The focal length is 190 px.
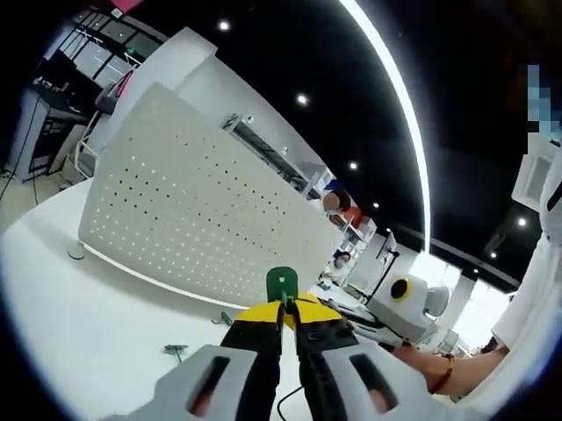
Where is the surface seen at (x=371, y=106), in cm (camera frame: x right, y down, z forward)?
(120.2, -151.2, 206.9)

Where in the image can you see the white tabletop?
(79, 320)

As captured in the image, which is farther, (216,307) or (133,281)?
(216,307)

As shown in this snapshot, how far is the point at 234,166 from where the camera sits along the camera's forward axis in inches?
14.28

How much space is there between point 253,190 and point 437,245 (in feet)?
18.41

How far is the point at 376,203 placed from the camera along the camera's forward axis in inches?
186.13

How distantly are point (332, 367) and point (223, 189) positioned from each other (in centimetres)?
36.8

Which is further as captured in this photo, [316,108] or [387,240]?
[316,108]

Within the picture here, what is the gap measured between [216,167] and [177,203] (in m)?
0.11

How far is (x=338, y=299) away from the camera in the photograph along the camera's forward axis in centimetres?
135.9

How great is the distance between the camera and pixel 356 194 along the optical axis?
4792mm

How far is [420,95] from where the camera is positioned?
1366mm

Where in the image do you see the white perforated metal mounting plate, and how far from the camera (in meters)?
(193, 215), 0.347 meters

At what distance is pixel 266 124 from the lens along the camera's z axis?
2826 mm

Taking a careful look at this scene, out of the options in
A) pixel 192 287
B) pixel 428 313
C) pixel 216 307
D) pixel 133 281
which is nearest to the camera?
pixel 428 313

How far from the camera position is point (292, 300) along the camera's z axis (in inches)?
4.82

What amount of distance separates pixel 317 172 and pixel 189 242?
9.167 feet

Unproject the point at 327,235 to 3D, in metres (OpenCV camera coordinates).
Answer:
(0.138, 0.068, 0.596)

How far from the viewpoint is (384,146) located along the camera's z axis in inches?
104.61
